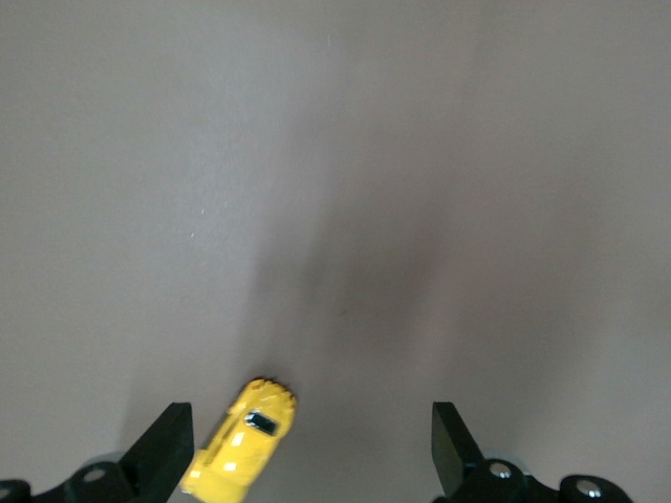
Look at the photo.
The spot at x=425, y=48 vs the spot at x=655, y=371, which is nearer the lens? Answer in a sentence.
Looking at the spot at x=425, y=48 and the spot at x=655, y=371, the camera sits closer to the spot at x=425, y=48.
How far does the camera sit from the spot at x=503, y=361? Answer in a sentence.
Seen from the camera, the spot at x=503, y=361 lies at a depth of 33.0 cm.
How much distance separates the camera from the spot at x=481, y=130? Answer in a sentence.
The spot at x=481, y=130 lies at roughly 29.6 cm from the camera.
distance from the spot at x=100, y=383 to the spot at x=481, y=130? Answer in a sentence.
distance from the spot at x=100, y=383 to the spot at x=481, y=130 is roughly 33.3 cm
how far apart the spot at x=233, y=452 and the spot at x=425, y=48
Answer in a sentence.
The distance from the spot at x=233, y=452 to the spot at x=425, y=48 is 31.0 cm.
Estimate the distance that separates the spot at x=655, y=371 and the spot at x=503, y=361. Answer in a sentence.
The distance separating the spot at x=655, y=371 and the spot at x=503, y=361 is roughly 14.3 cm.
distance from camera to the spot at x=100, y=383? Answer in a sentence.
The estimated depth of the spot at x=100, y=383 from the camera is 29.2 cm.
